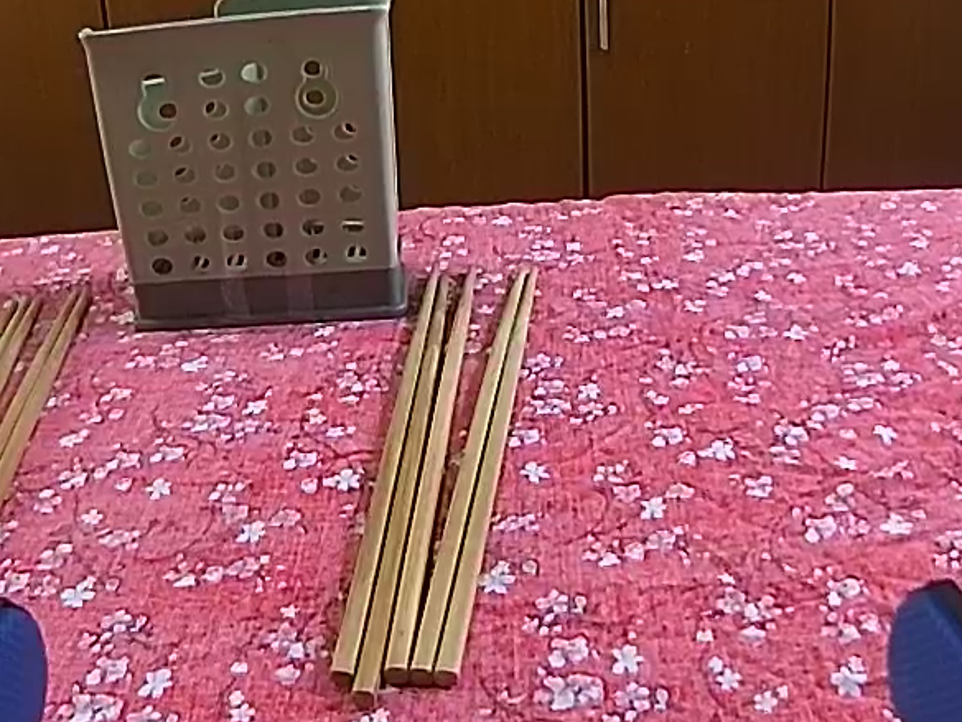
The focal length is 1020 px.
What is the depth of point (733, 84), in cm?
160.0
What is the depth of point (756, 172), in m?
1.669
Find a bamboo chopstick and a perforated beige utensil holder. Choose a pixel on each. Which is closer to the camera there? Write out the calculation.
Bamboo chopstick: pixel (9, 318), depth ≈ 47.2 cm
Perforated beige utensil holder: pixel (246, 126), depth ≈ 42.1 cm
Comparison: 42.1 < 47.2
Closer: perforated beige utensil holder
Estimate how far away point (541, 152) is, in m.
1.640
